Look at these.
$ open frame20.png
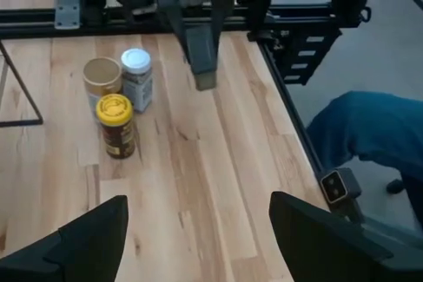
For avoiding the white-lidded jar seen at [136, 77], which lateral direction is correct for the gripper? Right
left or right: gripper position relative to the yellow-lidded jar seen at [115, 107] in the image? Right
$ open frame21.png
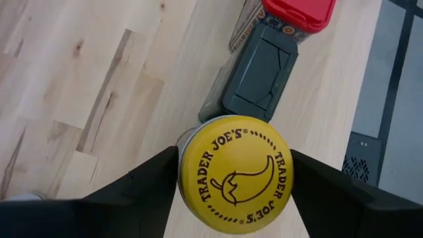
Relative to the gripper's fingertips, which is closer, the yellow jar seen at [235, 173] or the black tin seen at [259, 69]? The yellow jar
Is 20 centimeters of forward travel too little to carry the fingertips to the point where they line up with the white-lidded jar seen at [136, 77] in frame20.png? Yes
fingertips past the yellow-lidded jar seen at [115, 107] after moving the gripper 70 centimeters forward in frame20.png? Yes
